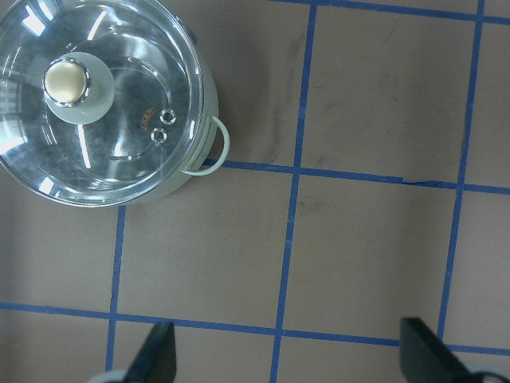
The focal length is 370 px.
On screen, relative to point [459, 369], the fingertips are higher.
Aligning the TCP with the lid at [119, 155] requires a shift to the left.
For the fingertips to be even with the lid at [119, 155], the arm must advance 0.282 meters.
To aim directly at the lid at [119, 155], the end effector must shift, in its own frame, up.
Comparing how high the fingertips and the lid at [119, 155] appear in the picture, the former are lower.
